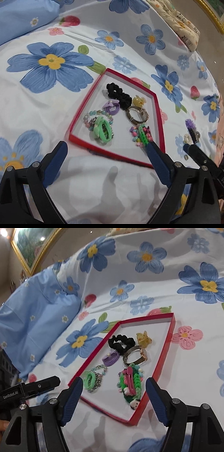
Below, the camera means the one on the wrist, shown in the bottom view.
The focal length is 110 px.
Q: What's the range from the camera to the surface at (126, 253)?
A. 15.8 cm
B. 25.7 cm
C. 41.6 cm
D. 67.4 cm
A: C
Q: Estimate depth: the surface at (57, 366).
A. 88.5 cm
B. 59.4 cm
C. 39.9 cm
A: C
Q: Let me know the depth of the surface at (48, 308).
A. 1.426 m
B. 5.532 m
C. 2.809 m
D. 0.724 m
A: D
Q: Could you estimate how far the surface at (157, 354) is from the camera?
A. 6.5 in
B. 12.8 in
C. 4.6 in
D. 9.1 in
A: D
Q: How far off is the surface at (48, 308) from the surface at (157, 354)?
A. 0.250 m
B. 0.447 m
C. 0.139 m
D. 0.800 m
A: D
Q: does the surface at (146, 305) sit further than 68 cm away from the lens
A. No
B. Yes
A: A
